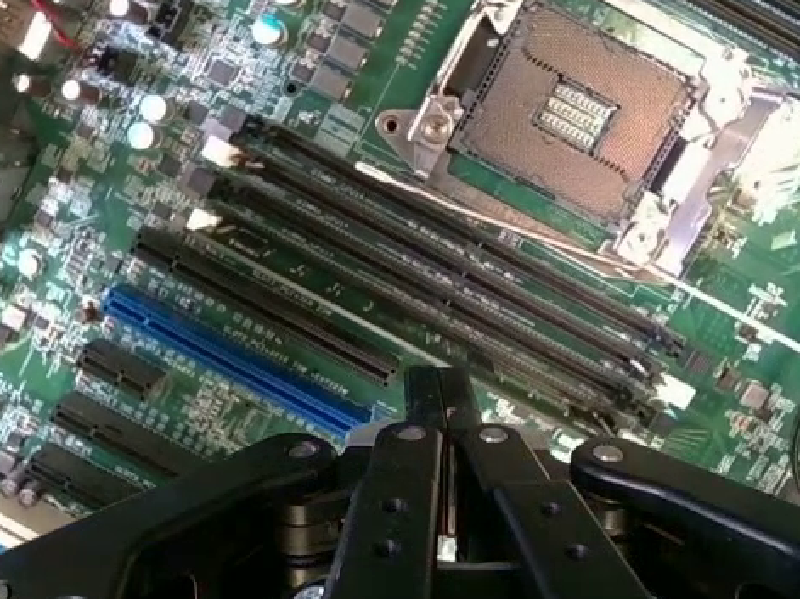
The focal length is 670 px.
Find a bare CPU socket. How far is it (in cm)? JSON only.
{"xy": [581, 114], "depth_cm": 19.9}
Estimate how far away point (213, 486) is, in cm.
9.8
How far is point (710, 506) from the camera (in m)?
0.093
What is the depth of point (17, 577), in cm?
7.6
